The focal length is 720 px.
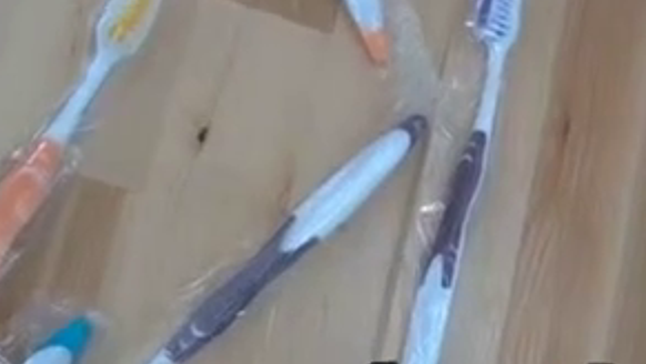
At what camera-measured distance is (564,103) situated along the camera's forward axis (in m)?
0.28

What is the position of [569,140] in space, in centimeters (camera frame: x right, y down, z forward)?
(9.7, -1.7, 27.7)

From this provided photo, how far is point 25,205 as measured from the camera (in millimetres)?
239

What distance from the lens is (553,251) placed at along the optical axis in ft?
0.87

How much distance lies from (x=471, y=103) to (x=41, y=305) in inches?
6.44

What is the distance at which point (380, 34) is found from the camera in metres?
0.27

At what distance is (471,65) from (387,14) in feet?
0.12

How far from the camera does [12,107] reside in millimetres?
245

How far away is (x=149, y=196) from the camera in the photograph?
9.71 inches

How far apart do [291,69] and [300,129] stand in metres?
0.02

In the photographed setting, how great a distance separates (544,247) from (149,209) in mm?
142

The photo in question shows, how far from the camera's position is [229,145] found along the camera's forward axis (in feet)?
0.83

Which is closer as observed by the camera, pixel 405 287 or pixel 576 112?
pixel 405 287

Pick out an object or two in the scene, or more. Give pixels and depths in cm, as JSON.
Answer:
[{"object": "purple-and-white brush", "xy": [447, 256], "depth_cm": 25.5}]

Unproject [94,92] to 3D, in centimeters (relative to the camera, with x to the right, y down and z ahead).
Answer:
(-7.3, -2.8, 25.0)

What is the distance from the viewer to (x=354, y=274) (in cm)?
25.2
